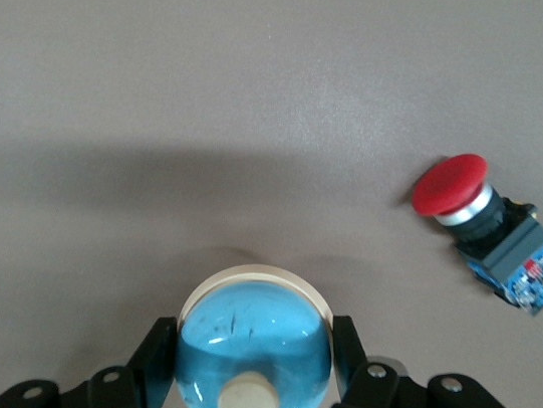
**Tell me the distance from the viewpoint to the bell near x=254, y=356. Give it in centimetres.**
~12.8 cm

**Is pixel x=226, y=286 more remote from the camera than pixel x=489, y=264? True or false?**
false

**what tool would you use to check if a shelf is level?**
a spirit level

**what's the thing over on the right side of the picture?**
a push button switch

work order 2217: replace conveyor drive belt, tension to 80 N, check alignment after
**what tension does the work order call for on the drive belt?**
80 N

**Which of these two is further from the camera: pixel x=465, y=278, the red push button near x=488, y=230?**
pixel x=465, y=278

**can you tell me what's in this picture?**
a shiny blue dome with a cream rim sits between black bolted parts, and a red mushroom-style button lies on a plain grey surface.

